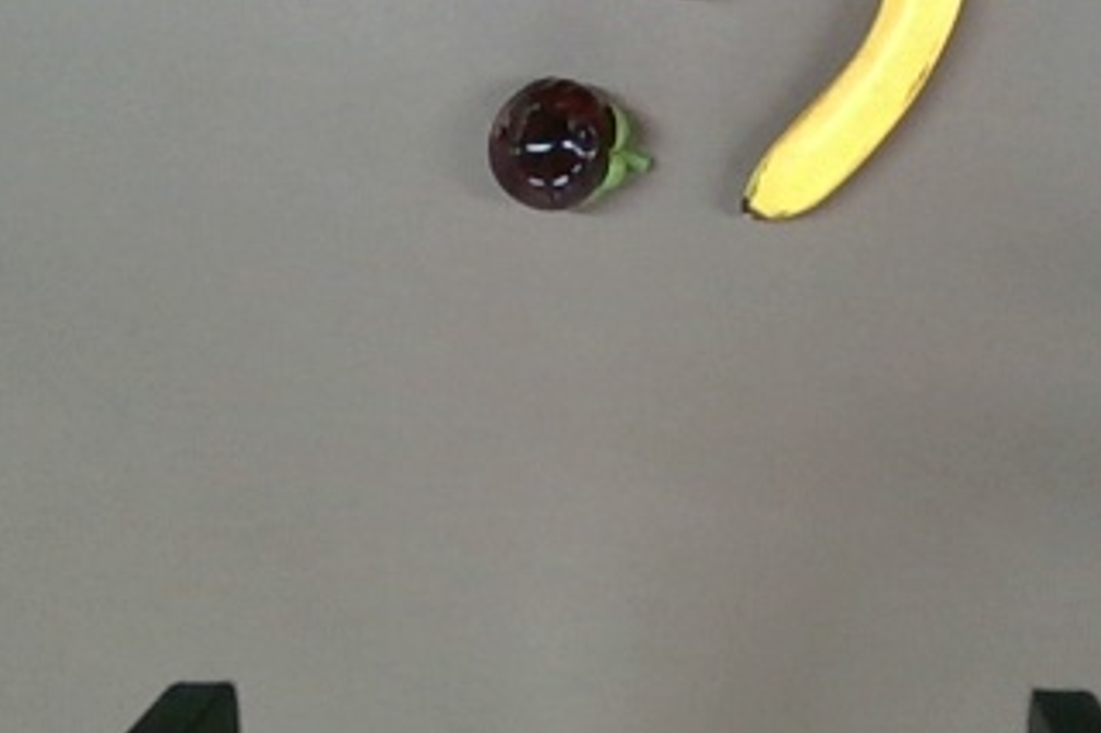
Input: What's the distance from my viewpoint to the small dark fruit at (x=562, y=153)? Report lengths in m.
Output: 0.609 m
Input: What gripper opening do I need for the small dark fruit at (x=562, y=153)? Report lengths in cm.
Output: 6.5 cm
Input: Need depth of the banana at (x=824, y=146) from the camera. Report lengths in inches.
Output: 23.9 in
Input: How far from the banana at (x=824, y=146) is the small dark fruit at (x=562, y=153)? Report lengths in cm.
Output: 11.9 cm
